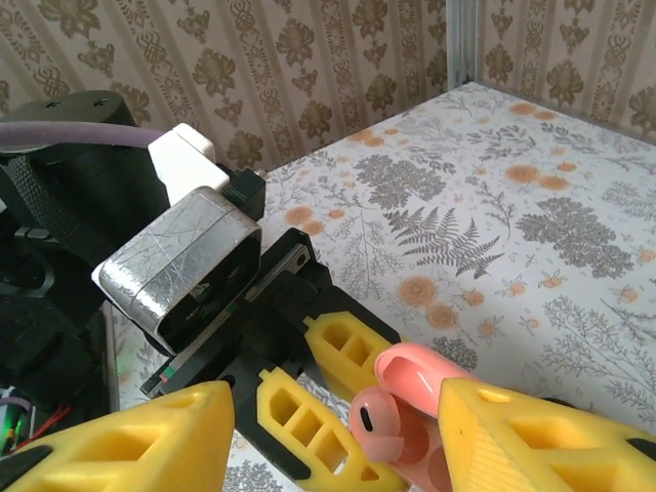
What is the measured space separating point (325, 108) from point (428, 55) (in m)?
0.234

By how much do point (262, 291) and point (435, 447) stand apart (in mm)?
97

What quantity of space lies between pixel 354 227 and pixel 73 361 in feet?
1.119

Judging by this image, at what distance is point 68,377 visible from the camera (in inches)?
15.23

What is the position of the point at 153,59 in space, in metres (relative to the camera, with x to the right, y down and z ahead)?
(-0.259, -0.270, 0.577)

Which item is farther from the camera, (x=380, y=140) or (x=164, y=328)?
(x=380, y=140)

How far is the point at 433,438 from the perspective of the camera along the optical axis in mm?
129

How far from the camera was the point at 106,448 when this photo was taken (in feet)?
0.224

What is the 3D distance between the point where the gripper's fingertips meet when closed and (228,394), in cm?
2.5

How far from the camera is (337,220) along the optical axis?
53.8cm

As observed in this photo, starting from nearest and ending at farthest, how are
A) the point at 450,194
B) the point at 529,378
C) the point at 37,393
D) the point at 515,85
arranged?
1. the point at 529,378
2. the point at 37,393
3. the point at 450,194
4. the point at 515,85

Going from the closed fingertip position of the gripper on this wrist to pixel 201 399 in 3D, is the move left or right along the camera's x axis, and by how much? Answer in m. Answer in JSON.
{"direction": "left", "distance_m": 0.027}

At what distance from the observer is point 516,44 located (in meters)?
0.685

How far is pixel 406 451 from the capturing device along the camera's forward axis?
0.127 m

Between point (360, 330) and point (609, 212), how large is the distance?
41.4cm

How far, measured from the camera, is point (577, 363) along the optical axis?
0.332m

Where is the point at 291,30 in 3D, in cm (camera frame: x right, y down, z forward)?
(-6.3, -34.6, 63.8)

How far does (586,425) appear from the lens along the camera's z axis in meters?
0.067

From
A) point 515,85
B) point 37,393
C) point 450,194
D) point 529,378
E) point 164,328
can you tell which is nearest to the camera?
point 164,328

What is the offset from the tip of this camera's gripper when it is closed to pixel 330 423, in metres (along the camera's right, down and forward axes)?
(-0.001, 0.027, 0.046)

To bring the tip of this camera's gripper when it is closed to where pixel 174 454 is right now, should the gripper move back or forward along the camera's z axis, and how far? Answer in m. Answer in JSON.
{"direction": "back", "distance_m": 0.031}

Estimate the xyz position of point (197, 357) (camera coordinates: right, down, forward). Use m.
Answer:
(-0.054, 0.045, 0.161)

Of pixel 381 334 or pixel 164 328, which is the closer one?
pixel 164 328

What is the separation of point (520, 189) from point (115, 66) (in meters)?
0.578

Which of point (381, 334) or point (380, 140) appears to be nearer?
point (381, 334)

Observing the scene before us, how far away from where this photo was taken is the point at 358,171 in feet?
2.014

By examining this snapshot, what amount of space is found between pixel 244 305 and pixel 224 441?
9.3 centimetres
